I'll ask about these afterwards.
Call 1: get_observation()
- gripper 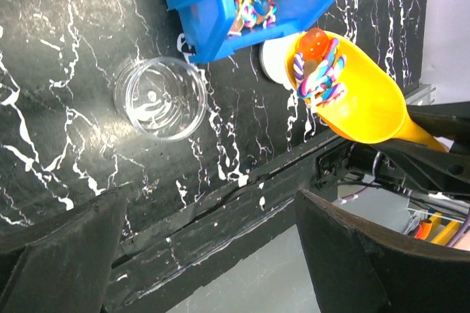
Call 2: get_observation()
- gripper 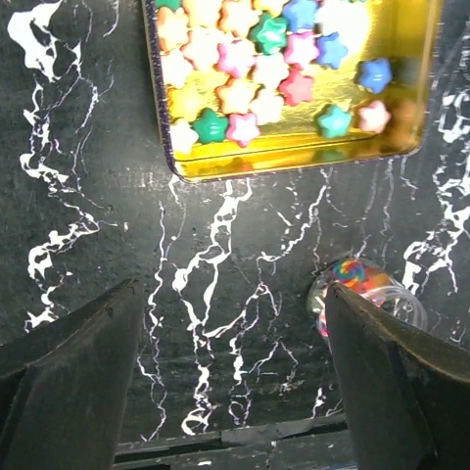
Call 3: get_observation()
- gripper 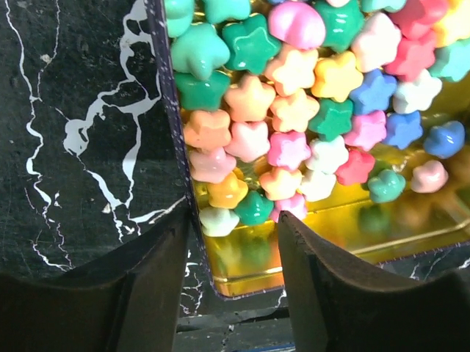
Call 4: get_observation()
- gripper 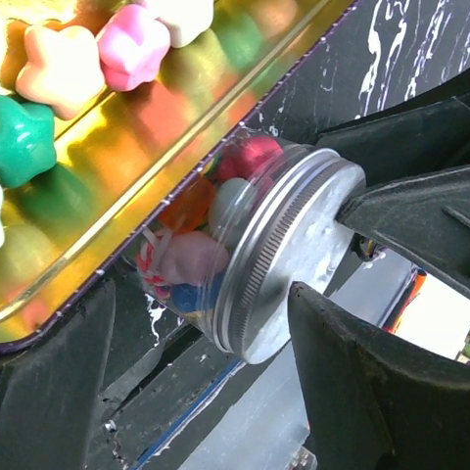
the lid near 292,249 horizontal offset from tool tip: right by 1.2 inches
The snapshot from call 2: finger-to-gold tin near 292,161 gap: 6.7 inches
